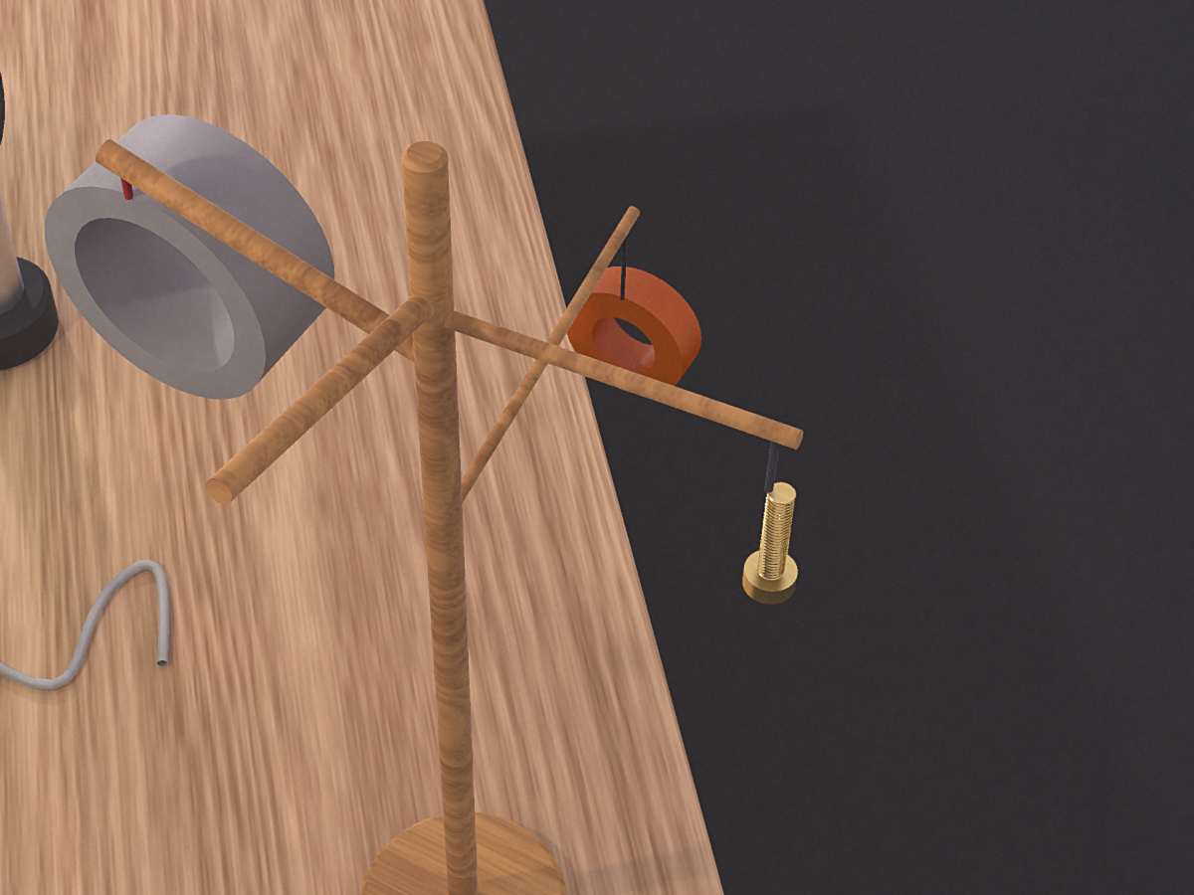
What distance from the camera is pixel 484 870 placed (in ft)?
3.505

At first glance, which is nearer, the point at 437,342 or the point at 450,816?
the point at 437,342

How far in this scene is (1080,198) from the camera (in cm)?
256.0

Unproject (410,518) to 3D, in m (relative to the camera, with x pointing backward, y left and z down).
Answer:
(-1.235, 0.110, 0.042)

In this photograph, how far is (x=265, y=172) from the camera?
0.800 meters

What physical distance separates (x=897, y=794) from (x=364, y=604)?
94.5 cm

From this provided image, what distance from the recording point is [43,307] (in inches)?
51.01

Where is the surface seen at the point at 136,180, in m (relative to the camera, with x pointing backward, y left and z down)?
(-0.761, 0.168, -0.097)

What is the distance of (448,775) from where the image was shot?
95.5 cm

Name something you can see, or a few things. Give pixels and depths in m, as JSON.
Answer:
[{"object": "bolt", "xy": [772, 559], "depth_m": 0.730}]

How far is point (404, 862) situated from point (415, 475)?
270 mm

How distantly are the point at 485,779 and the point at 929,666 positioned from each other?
105.9cm

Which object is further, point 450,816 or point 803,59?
point 803,59

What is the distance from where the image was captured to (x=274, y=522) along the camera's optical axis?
123.0cm

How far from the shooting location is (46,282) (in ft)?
4.292

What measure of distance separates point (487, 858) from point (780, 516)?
16.65 inches

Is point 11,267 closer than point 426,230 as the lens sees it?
No

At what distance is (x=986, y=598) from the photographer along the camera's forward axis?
215.9 cm
